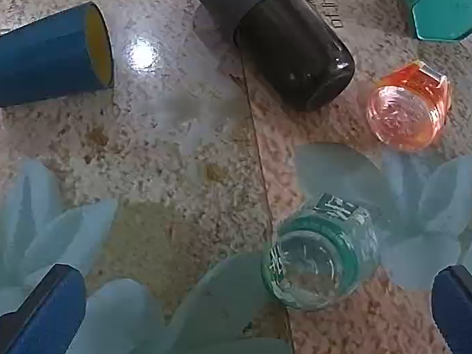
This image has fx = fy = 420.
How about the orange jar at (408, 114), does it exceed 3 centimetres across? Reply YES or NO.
YES
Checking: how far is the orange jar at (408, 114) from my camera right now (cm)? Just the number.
31.2
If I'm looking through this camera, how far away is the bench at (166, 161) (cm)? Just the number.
32.7
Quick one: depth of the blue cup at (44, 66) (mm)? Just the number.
293
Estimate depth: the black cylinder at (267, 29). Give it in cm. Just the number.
31.9
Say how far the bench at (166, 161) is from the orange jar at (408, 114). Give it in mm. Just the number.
196
